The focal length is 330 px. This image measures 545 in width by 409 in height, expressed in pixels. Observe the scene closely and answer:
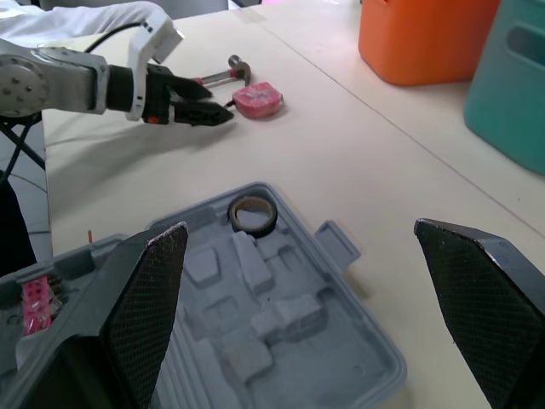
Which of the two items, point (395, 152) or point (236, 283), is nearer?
point (236, 283)

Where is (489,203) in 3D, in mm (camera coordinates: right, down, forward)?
(204, -2, 312)

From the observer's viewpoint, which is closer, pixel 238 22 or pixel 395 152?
pixel 395 152

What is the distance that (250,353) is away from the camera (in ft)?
0.723

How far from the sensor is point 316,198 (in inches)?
12.61

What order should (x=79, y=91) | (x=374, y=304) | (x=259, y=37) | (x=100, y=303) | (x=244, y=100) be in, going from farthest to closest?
(x=259, y=37) → (x=244, y=100) → (x=79, y=91) → (x=374, y=304) → (x=100, y=303)

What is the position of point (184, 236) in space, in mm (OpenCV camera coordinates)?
(-27, 9, 101)

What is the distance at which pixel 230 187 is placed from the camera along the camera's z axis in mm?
336

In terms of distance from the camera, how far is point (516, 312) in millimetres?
61

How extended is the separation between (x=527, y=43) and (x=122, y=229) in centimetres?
41.2

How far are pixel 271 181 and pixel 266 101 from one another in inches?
5.18

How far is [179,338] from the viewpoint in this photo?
222mm

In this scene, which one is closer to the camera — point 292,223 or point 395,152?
point 292,223

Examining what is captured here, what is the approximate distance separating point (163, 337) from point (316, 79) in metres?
0.470

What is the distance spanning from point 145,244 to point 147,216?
0.255 meters

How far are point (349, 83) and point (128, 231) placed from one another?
1.167ft

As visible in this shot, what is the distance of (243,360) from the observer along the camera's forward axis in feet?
0.712

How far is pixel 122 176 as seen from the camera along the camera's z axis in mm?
355

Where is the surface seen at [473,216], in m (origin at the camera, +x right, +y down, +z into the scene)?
(0.182, 0.010, 0.301)

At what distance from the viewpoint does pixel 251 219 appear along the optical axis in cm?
29.8

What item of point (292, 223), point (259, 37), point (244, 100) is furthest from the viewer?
point (259, 37)

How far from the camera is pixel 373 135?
0.392m

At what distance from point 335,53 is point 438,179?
314 mm
